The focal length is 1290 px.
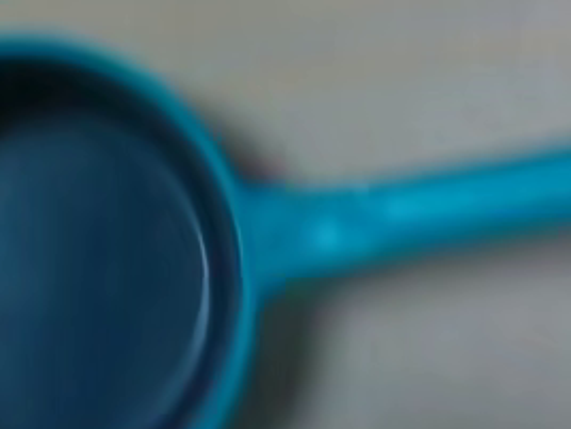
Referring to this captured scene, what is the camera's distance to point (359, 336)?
329 millimetres

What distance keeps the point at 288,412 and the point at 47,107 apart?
0.10m

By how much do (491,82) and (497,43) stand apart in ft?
0.03

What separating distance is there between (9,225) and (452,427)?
11.8 cm

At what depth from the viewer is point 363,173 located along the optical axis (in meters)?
0.34

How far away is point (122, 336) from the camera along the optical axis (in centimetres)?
31.6

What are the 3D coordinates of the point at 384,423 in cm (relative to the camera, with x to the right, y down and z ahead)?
(2.3, 5.0, 32.6)

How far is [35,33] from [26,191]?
1.81 inches

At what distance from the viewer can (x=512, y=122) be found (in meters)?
0.34

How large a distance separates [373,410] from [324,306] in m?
0.03

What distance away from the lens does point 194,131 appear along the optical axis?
0.882 feet

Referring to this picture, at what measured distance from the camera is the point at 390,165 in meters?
0.34

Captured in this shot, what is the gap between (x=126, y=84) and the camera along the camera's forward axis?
0.896 feet

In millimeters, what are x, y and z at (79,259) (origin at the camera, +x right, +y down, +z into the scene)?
(-50, 11, 317)

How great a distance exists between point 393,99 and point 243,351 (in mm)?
96

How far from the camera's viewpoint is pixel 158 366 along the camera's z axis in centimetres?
31.8

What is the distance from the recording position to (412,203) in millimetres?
276

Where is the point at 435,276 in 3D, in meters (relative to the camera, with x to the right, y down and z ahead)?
(0.037, 0.015, 0.333)
